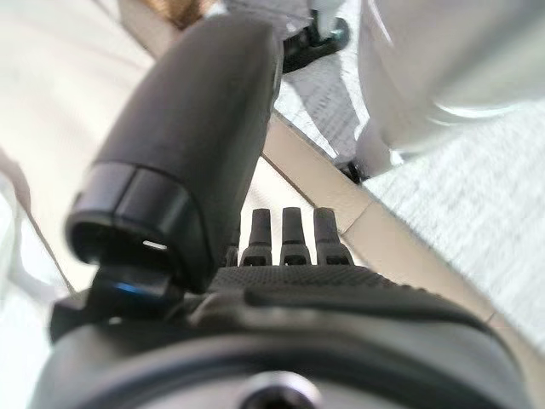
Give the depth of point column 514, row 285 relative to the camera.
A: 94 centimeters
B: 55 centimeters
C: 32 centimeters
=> B
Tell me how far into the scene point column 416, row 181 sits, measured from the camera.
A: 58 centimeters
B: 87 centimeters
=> A
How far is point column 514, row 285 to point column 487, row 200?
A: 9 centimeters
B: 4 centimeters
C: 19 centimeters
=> C
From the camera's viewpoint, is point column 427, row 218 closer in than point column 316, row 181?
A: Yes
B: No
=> B
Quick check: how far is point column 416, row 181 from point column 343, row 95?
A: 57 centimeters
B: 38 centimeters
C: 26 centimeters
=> C
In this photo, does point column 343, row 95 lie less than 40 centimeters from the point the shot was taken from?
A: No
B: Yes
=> A
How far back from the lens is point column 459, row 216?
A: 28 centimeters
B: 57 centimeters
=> B
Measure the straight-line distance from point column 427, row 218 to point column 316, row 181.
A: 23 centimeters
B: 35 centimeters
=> B
